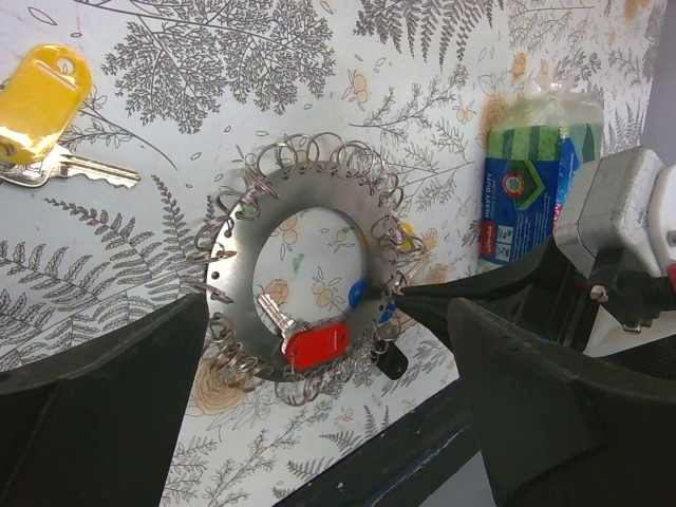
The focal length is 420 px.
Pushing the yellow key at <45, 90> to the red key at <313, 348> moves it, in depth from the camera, farther
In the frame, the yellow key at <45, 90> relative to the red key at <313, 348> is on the left.
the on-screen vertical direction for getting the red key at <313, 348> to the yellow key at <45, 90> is up
